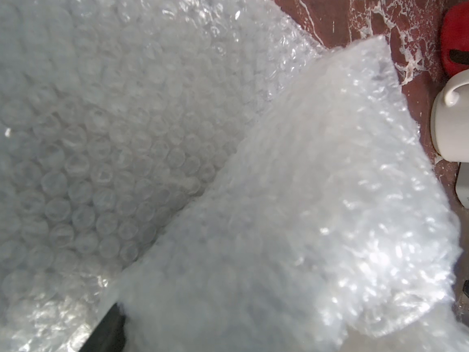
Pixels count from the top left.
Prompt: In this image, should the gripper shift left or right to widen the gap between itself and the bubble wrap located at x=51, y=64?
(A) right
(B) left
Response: A

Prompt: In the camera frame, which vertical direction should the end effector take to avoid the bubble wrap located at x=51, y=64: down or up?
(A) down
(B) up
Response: A

